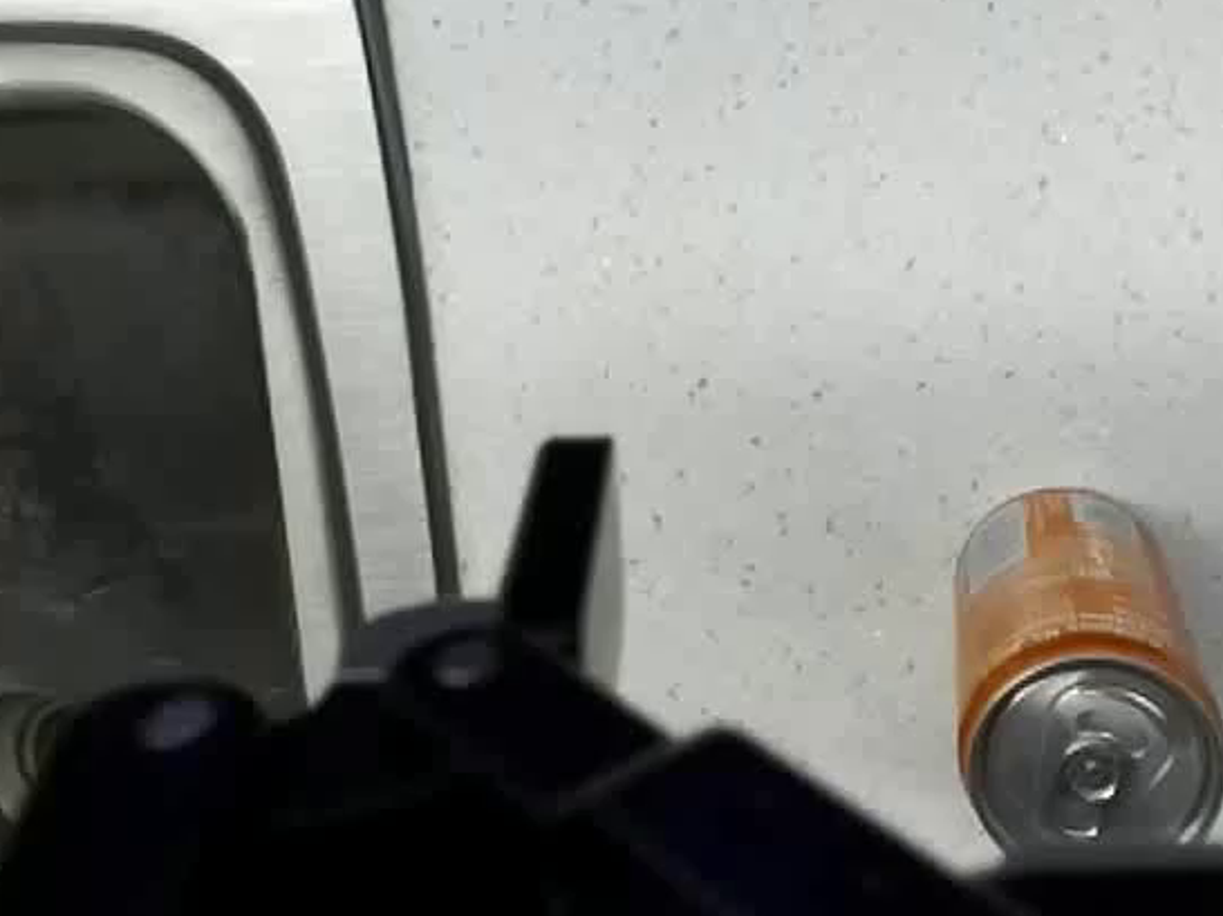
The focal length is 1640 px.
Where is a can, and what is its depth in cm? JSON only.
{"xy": [1089, 724], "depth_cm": 34.4}
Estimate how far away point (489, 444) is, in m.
0.46
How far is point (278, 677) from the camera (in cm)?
62.2
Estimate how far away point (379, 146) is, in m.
0.43
